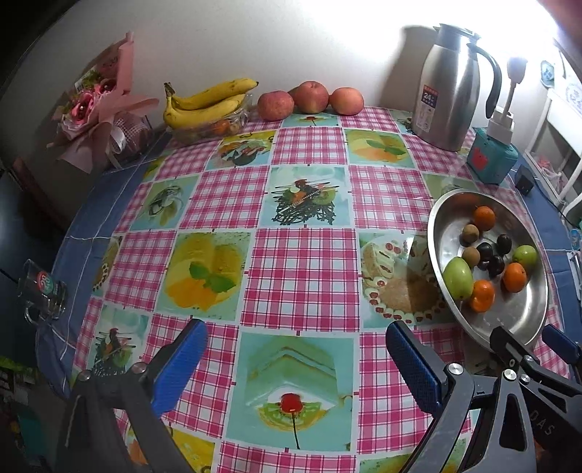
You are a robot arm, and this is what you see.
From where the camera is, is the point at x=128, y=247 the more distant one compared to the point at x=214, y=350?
Yes
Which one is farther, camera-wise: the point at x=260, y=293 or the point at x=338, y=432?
point at x=260, y=293
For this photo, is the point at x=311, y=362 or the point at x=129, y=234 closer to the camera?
point at x=311, y=362
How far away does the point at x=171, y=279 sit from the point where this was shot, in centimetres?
26
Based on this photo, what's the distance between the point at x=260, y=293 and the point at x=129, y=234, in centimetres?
27
